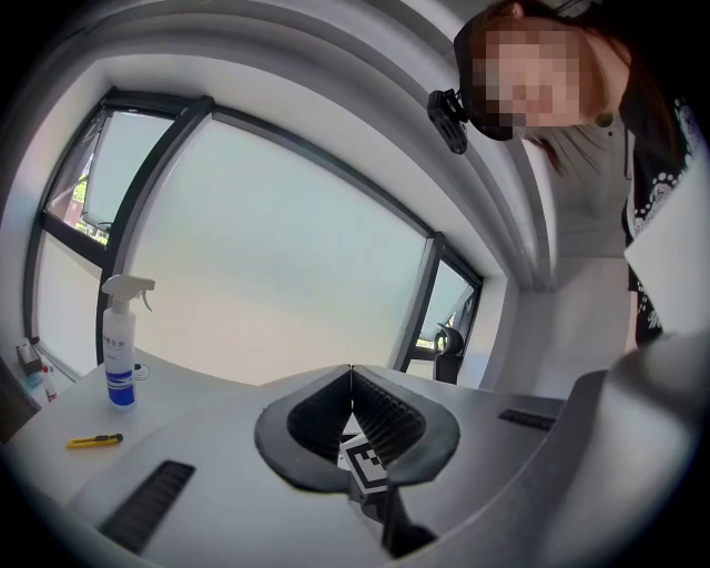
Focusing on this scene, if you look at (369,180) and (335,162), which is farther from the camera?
(369,180)

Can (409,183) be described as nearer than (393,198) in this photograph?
Yes

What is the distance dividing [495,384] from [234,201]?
9.705ft

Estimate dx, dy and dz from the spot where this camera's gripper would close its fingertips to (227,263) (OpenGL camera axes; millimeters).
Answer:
(-565, 144, -526)

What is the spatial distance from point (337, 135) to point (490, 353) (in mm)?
2000

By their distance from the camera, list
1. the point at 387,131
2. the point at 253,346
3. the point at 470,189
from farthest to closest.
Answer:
the point at 470,189 > the point at 253,346 > the point at 387,131

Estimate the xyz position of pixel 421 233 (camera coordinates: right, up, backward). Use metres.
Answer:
(0.493, 0.371, -1.155)

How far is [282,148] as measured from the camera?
27.37 inches

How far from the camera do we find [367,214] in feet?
3.142

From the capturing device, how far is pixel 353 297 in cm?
94.3

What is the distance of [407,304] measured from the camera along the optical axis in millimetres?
1144

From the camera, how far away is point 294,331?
795 millimetres

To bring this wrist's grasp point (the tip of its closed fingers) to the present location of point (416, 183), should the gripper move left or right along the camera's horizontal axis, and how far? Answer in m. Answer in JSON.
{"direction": "right", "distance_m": 0.315}

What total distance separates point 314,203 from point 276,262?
1.180 feet

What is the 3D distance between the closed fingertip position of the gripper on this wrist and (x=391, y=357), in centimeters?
111.1

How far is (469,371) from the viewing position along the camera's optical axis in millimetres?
1332

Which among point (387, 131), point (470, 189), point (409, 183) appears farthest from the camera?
point (470, 189)

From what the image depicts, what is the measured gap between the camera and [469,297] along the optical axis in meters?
1.555

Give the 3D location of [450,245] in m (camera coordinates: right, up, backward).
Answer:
(0.785, 0.309, -1.227)

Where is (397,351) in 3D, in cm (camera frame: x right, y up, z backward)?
(29.7, -45.8, -107.1)

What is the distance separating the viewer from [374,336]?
3.373 feet

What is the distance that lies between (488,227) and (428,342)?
3.551 feet

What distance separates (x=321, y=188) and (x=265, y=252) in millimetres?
447

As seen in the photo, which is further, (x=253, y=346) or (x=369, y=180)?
(x=369, y=180)

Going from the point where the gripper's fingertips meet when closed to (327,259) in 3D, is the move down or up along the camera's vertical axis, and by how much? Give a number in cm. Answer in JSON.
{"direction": "up", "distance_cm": 18.3}

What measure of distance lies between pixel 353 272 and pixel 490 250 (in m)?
1.078

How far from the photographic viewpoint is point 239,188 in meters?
0.628
